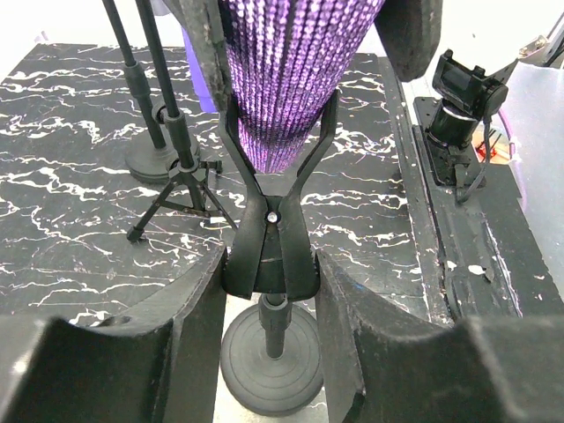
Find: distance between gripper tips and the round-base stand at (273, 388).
238 millimeters
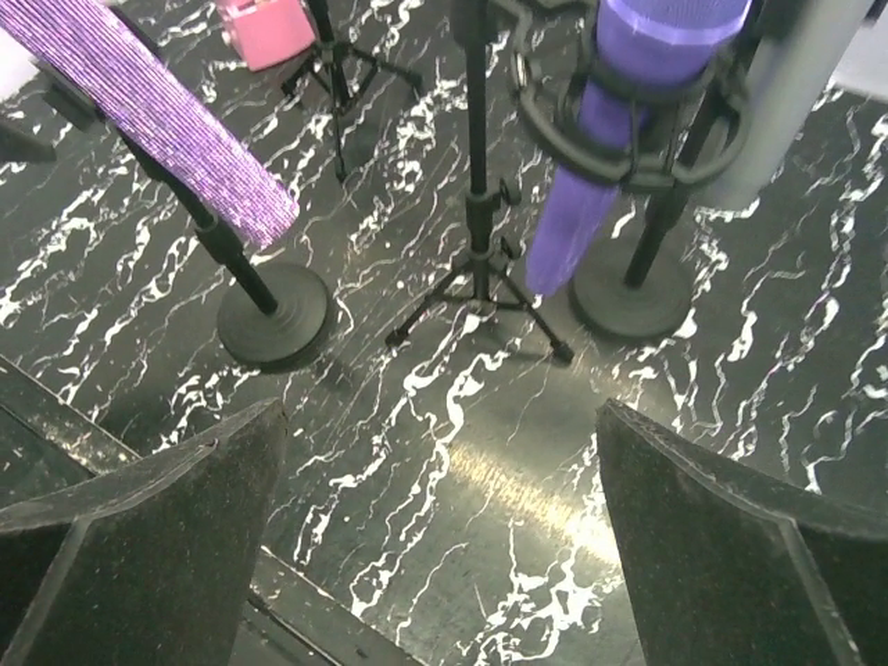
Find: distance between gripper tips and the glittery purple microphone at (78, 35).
245 millimeters
